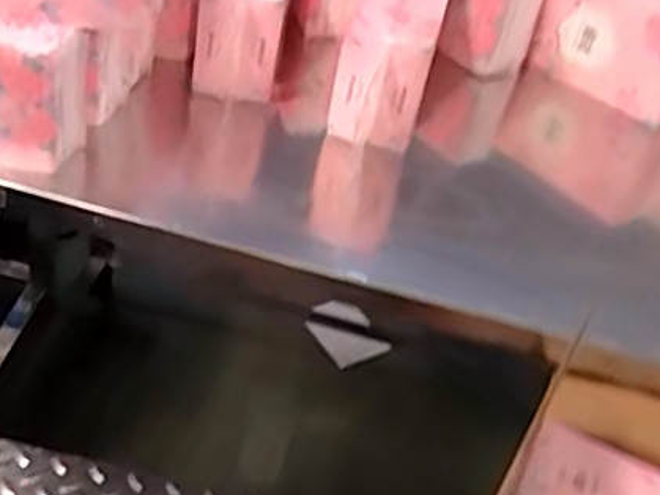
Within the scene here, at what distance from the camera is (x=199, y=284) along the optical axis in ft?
5.882

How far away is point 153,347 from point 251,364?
0.208 metres

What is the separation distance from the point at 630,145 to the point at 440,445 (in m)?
0.829

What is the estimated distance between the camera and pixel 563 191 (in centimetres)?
118.5

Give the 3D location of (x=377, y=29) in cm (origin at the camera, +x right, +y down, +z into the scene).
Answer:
(4.5, -20.7, 83.0)

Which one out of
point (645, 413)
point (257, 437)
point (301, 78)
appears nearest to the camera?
point (645, 413)

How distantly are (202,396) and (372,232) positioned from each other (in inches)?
39.18

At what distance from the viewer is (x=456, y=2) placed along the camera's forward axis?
1.020 meters

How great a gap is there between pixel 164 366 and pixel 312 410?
31.9cm

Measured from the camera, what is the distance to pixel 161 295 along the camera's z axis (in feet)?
5.987

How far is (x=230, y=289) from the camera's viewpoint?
5.864ft

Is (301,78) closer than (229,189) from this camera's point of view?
No

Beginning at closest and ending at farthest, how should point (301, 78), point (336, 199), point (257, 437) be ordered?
point (336, 199) → point (301, 78) → point (257, 437)

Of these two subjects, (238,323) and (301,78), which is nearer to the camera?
(301,78)

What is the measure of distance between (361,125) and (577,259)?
374 mm

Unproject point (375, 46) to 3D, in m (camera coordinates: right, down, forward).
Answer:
(0.043, -0.190, 0.829)

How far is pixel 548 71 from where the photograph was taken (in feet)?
3.526

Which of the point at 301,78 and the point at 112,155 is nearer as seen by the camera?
the point at 112,155

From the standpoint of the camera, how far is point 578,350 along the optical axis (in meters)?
0.753

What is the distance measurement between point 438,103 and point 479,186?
125 millimetres

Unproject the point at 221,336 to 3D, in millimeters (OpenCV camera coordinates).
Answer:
(-226, 184, 1814)

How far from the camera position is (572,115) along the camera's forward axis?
1092 millimetres

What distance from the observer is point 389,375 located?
1.752 metres
